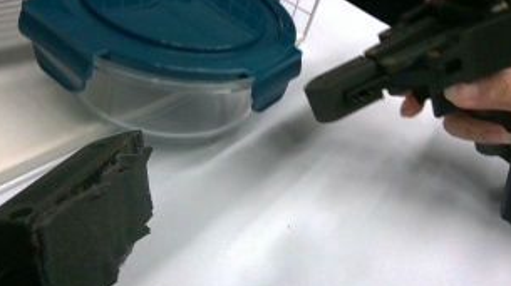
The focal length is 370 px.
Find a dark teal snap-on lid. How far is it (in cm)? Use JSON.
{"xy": [160, 4], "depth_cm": 21.6}
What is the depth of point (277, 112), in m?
0.307
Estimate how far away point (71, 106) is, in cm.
22.4
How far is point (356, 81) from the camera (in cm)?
19.9
